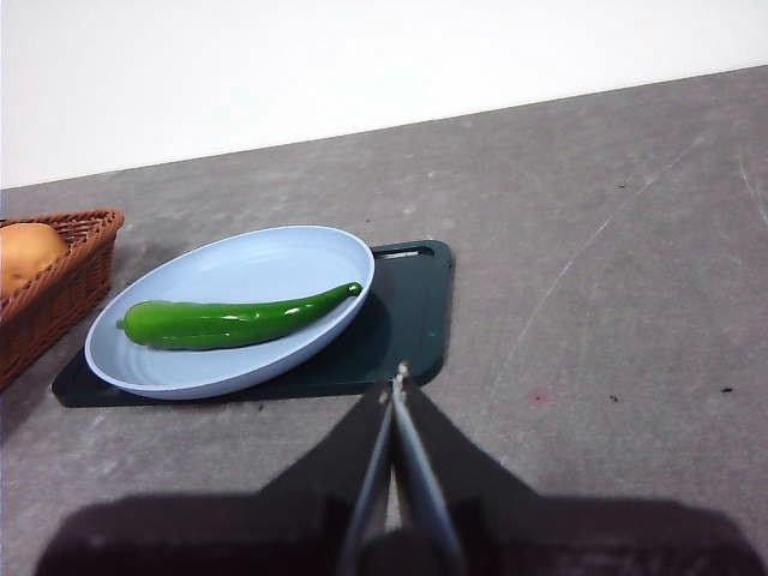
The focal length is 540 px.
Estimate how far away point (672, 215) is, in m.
0.408
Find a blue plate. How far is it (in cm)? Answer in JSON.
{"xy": [241, 257], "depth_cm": 45.7}
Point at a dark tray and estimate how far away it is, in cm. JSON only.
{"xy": [414, 317], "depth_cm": 36.1}
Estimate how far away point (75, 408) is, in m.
0.355
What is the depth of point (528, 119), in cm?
66.0
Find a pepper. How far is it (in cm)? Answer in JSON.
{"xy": [234, 317], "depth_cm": 35.2}
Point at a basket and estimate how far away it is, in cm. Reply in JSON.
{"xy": [54, 282], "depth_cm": 40.0}
